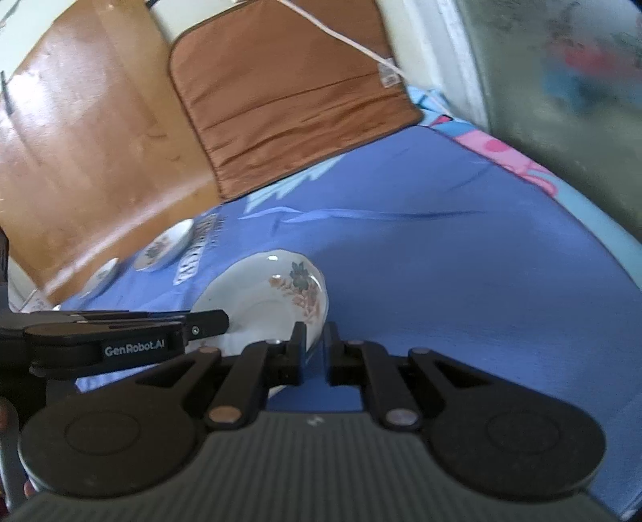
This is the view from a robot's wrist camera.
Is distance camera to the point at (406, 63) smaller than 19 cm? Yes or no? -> no
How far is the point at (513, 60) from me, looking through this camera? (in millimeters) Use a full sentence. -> The z-distance from the camera to the point at (513, 60) is 288 mm.
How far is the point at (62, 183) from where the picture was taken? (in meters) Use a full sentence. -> Along the camera's viewing axis, the point at (62, 183) is 0.476 m out.
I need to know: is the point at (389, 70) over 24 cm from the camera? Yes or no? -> yes
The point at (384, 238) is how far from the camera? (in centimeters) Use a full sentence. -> Measured from the camera, the point at (384, 238) is 23.1 cm away.
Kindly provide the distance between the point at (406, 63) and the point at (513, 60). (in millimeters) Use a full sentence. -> The 3D distance between the point at (406, 63) and the point at (513, 60) comes to 207 mm.
